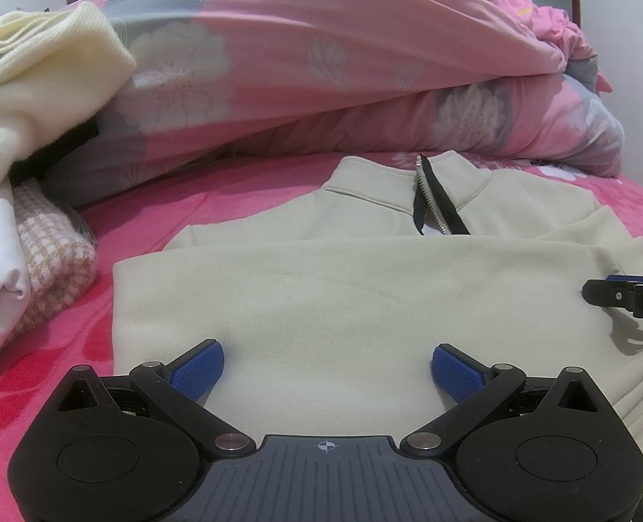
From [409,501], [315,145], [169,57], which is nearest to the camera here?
[409,501]

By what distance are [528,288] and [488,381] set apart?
118mm

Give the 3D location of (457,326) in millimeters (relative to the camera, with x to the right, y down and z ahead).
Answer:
(70, 34, 155)

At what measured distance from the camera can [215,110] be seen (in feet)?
0.95

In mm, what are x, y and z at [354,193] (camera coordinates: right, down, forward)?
(27, -56, 263)

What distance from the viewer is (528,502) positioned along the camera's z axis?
3.6 cm

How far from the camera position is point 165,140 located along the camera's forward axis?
301 mm

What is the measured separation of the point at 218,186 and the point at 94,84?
179 mm

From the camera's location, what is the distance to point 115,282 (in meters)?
0.17

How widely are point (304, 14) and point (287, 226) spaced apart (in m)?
0.20

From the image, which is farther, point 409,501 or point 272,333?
point 272,333

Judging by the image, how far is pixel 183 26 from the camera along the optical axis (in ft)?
0.72

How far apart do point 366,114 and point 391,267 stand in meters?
0.28

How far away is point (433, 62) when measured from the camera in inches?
11.78

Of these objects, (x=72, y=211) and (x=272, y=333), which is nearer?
(x=272, y=333)

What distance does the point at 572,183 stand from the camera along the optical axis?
0.39 meters

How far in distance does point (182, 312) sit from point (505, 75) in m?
0.48

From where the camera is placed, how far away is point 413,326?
0.16 metres

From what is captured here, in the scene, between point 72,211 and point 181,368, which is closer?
point 181,368

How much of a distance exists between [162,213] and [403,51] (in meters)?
0.30

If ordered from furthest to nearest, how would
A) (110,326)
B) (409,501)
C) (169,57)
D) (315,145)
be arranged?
(315,145)
(169,57)
(110,326)
(409,501)

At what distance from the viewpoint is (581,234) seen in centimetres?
21.9

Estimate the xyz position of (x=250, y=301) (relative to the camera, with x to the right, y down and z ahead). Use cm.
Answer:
(-3.7, 2.1, 16.4)
